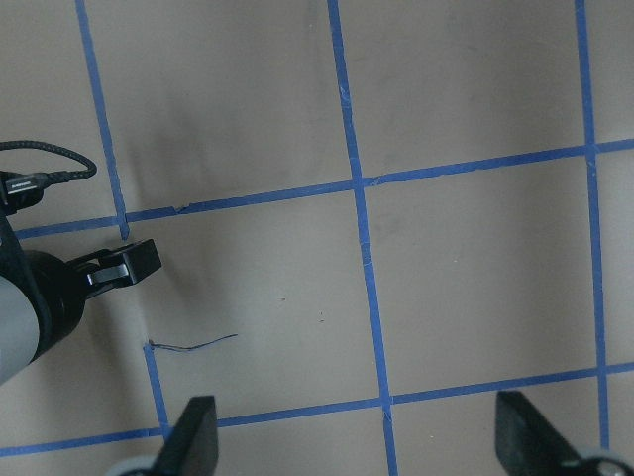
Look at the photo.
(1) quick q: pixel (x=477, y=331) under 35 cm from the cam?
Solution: No
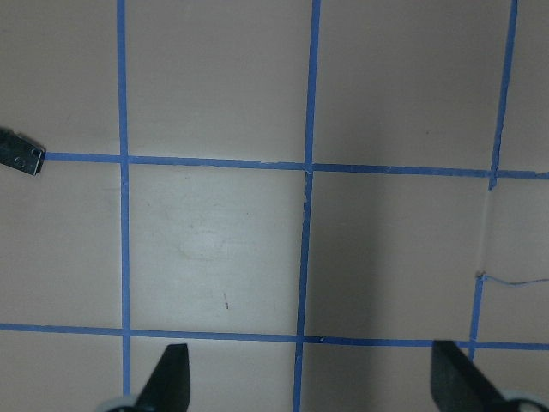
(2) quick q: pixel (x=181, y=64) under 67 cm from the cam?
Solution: Yes
